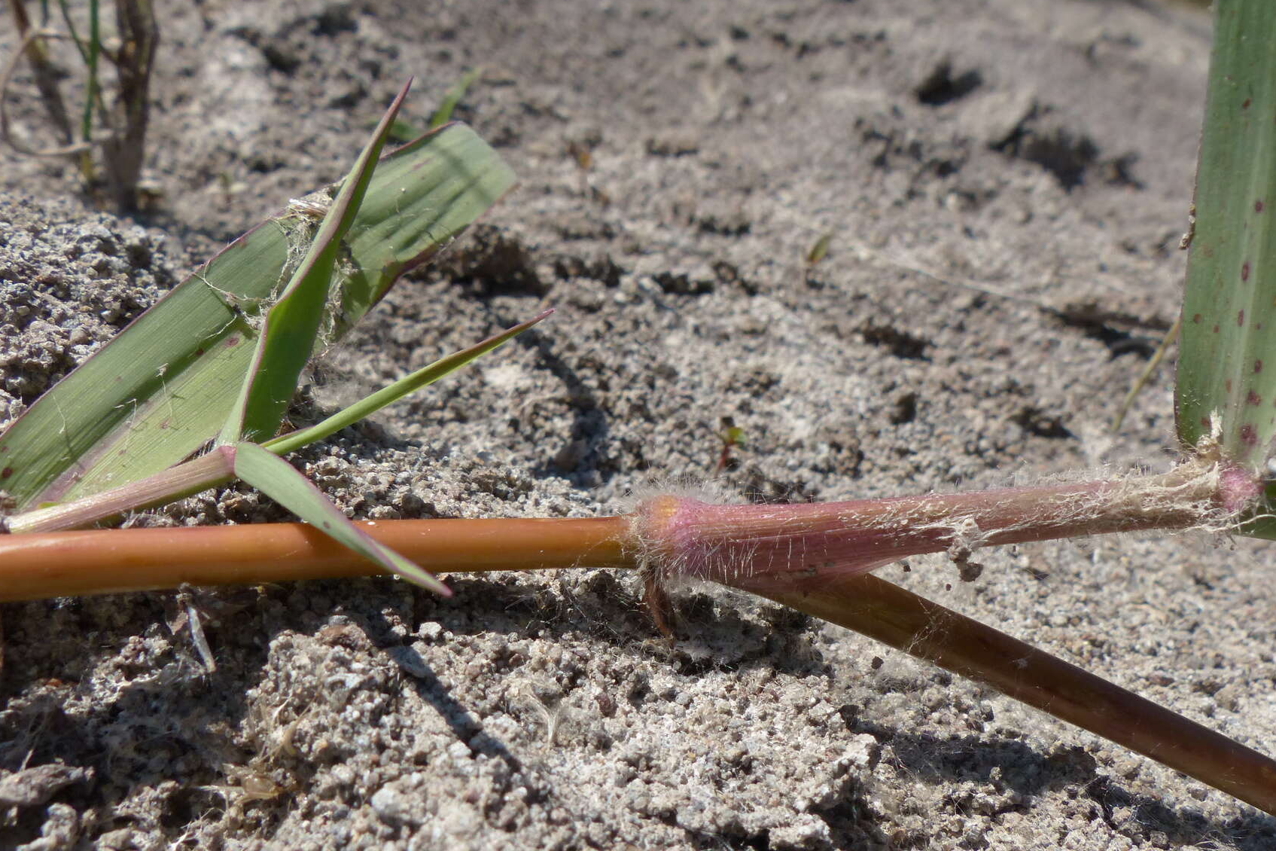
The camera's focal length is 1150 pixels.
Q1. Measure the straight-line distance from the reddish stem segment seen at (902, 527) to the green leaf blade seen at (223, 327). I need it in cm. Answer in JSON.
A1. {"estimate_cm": 5.0}

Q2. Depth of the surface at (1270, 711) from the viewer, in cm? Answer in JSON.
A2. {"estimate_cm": 9.2}

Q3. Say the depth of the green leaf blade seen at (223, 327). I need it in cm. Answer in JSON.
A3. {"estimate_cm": 8.2}

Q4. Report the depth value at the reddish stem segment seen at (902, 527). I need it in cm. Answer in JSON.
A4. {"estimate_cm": 7.7}

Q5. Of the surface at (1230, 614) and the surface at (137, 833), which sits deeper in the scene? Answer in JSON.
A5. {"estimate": "surface at (1230, 614)"}

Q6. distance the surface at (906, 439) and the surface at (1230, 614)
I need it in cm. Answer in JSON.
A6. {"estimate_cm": 3.2}

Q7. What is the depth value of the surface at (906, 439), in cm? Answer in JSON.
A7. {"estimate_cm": 10.7}

